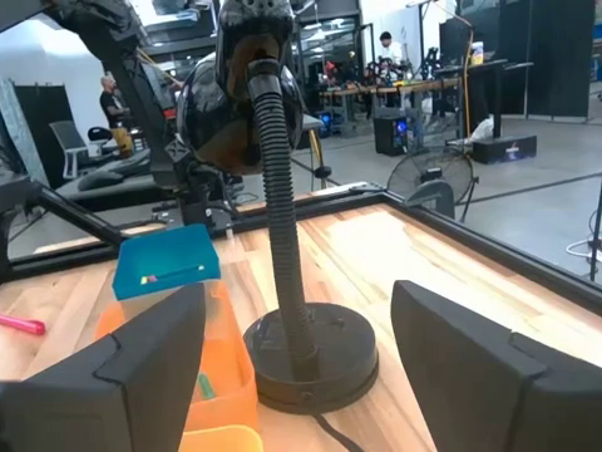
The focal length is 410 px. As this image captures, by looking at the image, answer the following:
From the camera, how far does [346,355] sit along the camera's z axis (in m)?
0.35

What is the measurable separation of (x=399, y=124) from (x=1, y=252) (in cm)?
453.6

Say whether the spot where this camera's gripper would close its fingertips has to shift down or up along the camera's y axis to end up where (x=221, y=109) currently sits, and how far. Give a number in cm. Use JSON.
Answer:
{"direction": "up", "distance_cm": 12.4}

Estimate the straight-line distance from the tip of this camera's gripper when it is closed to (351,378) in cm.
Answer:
25.4

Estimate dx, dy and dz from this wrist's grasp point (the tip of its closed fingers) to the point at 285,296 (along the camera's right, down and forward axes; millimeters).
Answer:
(-13, 35, 206)

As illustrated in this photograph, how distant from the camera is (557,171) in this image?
363.9cm

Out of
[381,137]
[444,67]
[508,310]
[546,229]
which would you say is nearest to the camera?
[508,310]

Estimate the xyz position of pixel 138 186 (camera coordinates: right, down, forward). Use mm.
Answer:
(-429, -104, 1037)

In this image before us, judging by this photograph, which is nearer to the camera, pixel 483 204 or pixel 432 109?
pixel 483 204

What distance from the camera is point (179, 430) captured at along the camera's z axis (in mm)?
81

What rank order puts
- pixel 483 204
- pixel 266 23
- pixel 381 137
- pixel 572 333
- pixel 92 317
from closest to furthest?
pixel 266 23 → pixel 572 333 → pixel 92 317 → pixel 483 204 → pixel 381 137

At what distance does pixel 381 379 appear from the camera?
1.185ft

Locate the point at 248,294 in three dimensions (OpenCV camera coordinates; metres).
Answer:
(-0.070, 0.091, 0.537)

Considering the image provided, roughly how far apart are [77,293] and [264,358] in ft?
1.29

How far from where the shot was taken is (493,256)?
556 mm

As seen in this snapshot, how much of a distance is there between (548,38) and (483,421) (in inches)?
214.26

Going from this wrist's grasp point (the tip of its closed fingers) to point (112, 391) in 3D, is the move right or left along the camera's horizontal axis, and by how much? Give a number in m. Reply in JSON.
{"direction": "left", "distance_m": 0.025}

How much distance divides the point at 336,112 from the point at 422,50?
120.6 centimetres

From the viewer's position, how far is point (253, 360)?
14.25 inches

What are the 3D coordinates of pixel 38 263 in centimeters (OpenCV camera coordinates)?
(-48.0, 6.8, 69.7)

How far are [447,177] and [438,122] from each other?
7.090 ft

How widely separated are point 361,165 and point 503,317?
3979 mm

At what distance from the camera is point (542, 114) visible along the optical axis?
15.747 ft

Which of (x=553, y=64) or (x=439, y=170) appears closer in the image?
(x=439, y=170)

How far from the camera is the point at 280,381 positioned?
0.33 metres

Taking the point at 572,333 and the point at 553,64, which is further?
the point at 553,64

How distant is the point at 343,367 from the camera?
34.1 cm
